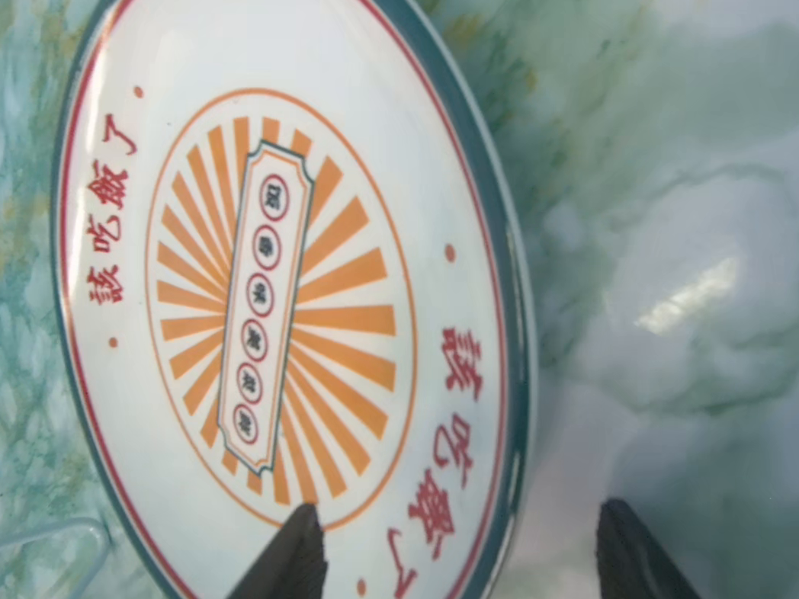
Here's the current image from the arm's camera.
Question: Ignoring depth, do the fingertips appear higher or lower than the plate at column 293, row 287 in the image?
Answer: Lower

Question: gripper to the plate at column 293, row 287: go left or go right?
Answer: left

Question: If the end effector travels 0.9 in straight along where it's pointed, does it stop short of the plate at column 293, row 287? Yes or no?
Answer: Yes

